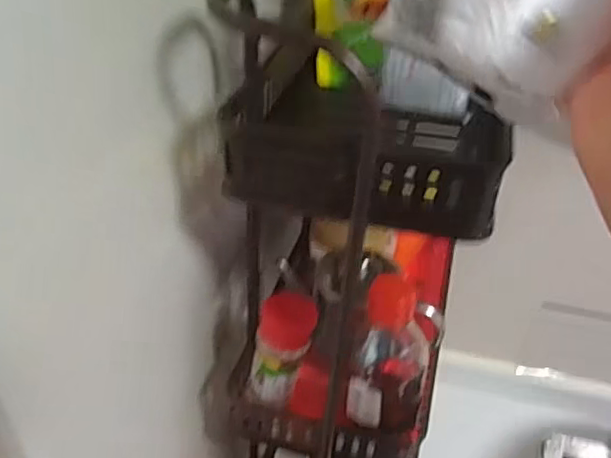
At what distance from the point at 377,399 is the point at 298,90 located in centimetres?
22.5

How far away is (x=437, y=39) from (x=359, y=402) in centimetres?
27.3

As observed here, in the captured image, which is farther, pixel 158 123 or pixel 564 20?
pixel 158 123

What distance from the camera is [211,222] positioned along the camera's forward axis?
469 millimetres

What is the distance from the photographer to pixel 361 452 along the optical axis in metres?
0.45

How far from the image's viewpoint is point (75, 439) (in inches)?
13.37

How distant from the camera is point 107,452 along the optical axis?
0.38m

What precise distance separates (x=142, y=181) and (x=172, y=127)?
0.04 metres

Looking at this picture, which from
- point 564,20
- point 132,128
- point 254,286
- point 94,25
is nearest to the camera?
point 564,20

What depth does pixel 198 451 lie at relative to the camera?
1.789ft

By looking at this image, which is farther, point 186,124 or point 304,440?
point 304,440

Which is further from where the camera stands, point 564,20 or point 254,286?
point 254,286

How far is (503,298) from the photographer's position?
87.9cm

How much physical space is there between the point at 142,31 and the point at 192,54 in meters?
0.05

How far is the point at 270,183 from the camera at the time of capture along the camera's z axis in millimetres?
383

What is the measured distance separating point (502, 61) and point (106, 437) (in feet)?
1.03

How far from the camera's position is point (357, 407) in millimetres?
448

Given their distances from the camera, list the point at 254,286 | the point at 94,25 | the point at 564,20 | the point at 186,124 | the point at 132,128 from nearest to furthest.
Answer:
1. the point at 564,20
2. the point at 94,25
3. the point at 132,128
4. the point at 186,124
5. the point at 254,286

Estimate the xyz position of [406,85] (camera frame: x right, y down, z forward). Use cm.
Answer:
(6.9, -9.6, 41.8)

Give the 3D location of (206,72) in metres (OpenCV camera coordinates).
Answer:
(-0.064, -0.100, 0.408)

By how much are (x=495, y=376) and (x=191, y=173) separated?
24.74 inches

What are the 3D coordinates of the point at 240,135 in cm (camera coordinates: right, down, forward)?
(-3.7, -5.3, 36.2)

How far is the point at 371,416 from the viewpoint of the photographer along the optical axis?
1.450 ft
